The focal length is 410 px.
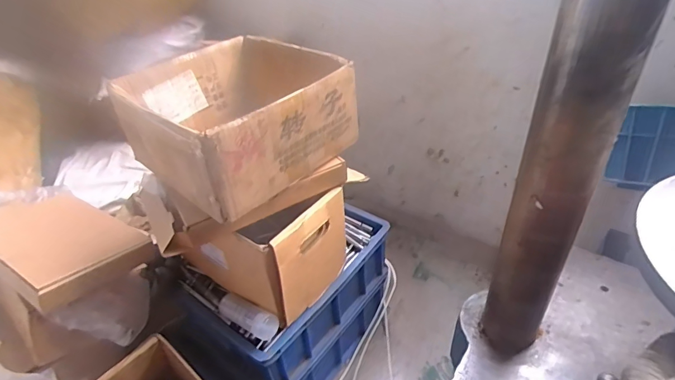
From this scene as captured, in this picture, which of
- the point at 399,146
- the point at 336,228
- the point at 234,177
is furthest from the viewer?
the point at 399,146

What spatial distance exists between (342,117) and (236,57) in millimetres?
284

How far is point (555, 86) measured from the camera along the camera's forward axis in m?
0.315

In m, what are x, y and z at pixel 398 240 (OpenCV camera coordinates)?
(0.186, 0.154, 1.243)

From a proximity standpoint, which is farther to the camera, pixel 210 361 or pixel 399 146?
pixel 399 146

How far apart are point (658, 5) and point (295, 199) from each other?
489 millimetres

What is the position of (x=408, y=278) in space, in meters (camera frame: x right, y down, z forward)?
(0.196, 0.244, 1.124)

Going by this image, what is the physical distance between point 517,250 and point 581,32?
21.1 centimetres

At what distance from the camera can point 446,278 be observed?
1.130m

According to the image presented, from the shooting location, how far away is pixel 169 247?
570 mm

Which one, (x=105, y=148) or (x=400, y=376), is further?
(x=105, y=148)

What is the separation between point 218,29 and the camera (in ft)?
4.322

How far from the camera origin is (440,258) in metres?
1.174

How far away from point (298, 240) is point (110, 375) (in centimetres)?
36.6

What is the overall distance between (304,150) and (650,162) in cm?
48.5

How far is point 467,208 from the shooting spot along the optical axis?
1165 mm

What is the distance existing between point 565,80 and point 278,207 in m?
0.429

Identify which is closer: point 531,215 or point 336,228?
point 531,215

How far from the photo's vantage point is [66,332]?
0.653 metres

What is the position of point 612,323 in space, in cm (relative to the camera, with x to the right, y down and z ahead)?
(34.3, 16.7, 50.9)

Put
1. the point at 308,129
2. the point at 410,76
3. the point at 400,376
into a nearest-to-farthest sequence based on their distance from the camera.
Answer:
1. the point at 308,129
2. the point at 400,376
3. the point at 410,76

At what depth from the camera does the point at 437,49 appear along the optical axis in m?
0.961

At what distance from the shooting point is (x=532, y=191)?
0.363 metres
